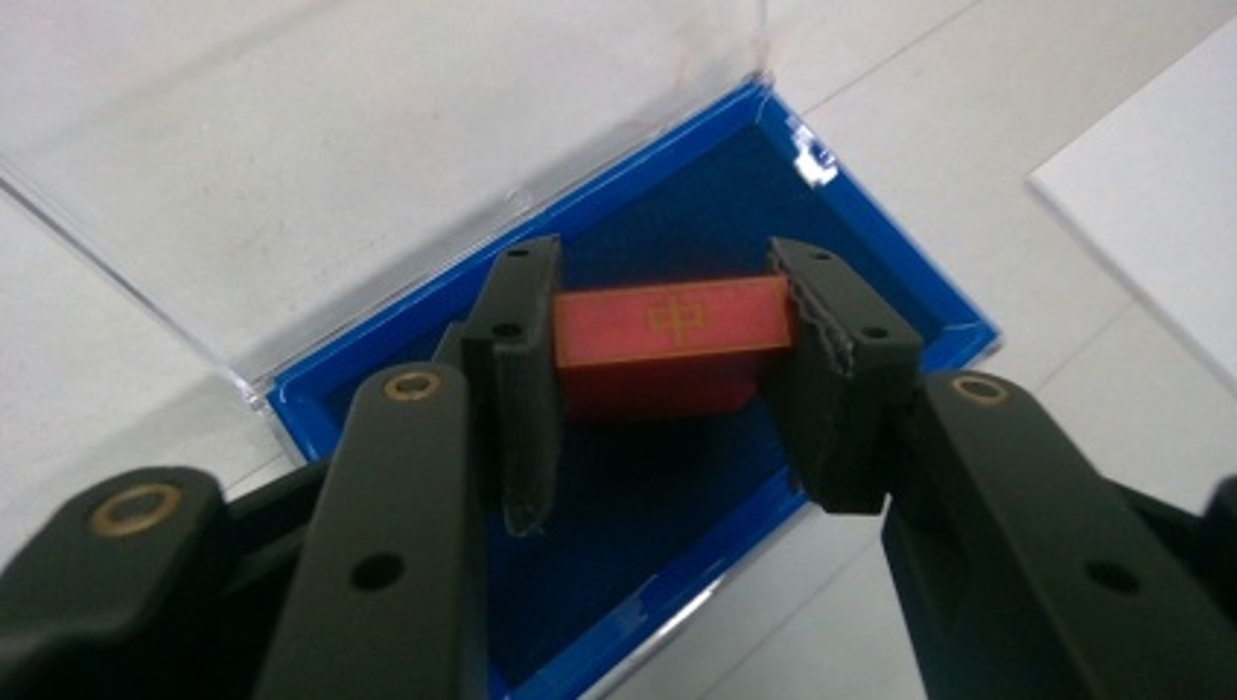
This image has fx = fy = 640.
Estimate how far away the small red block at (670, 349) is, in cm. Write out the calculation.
Physical size ≈ 3.1 cm
Edge pixels: (555, 360), (793, 338)
Size in the image = sqrt((793 - 555)^2 + (360 - 338)^2) = 239 px
Depth = focal length * physical size / size in the image = 640 * 3.1 / 239 = 8.3 cm
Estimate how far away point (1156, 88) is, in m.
0.183
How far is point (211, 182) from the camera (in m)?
0.153
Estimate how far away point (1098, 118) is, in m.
0.178
